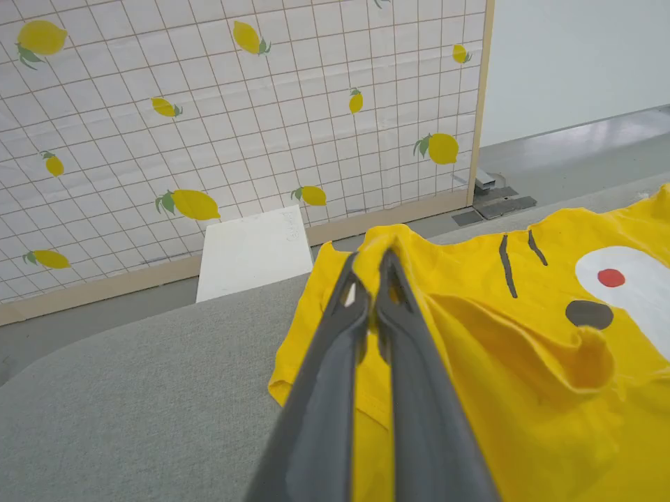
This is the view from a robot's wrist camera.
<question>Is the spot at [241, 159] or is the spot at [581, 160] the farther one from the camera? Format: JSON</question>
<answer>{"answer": "spot at [581, 160]"}</answer>
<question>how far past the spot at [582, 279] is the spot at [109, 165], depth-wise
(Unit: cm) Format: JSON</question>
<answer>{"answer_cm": 40.8}</answer>
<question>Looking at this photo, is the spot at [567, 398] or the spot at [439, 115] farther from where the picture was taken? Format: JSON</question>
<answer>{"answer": "spot at [439, 115]"}</answer>
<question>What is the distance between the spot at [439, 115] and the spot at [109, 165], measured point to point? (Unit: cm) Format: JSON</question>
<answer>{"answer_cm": 69.6}</answer>
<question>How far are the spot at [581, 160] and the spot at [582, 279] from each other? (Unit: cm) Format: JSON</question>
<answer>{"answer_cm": 105.2}</answer>
